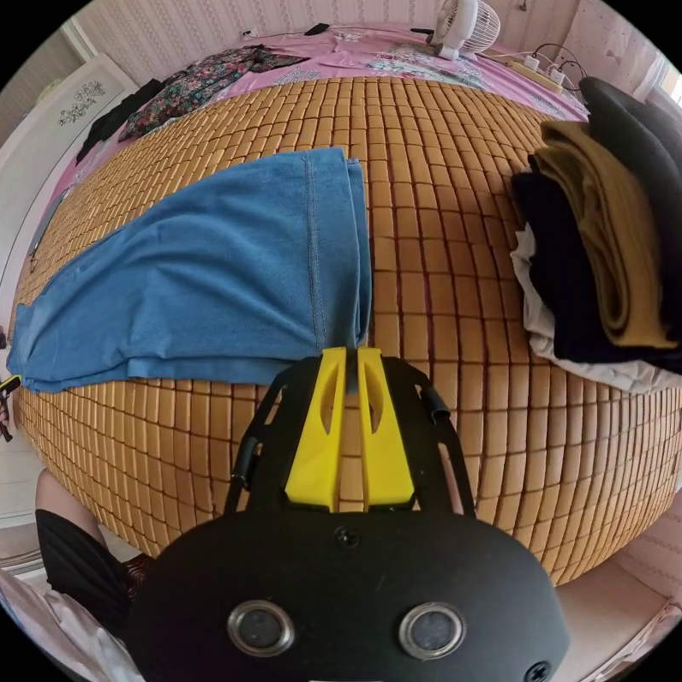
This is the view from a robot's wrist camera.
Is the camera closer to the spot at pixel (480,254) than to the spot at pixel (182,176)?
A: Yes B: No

A

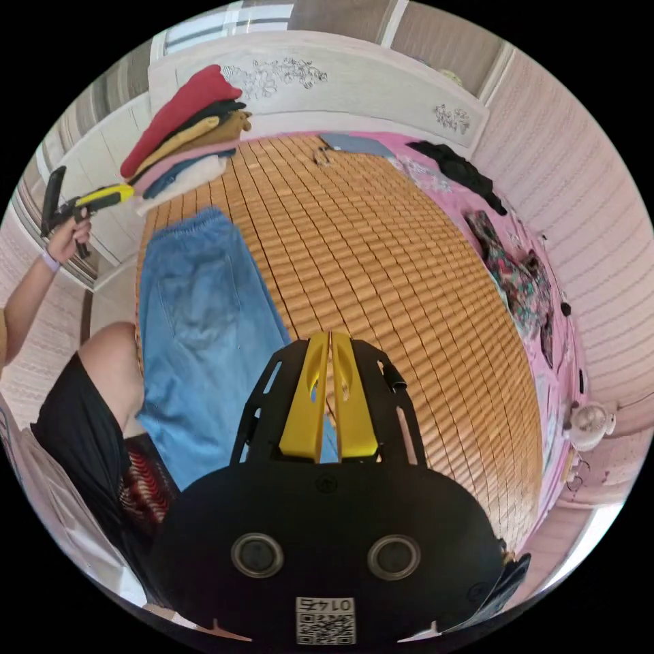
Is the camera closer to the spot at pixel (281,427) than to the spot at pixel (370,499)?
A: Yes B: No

B

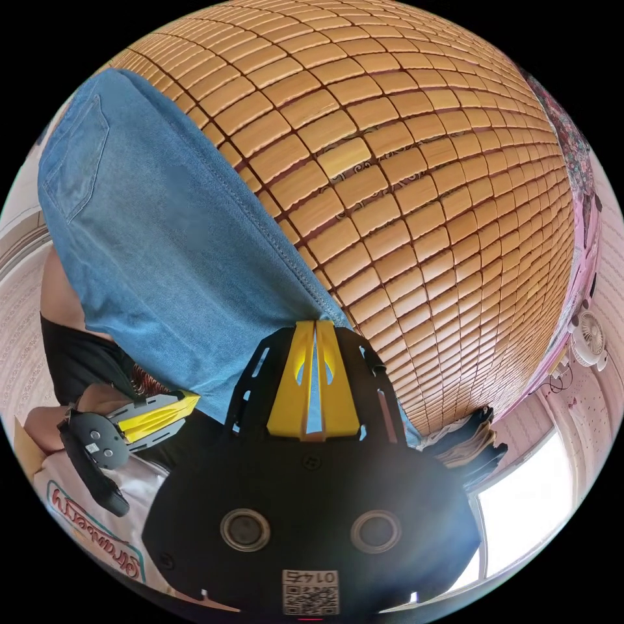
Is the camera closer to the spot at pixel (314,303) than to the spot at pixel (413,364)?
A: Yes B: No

A

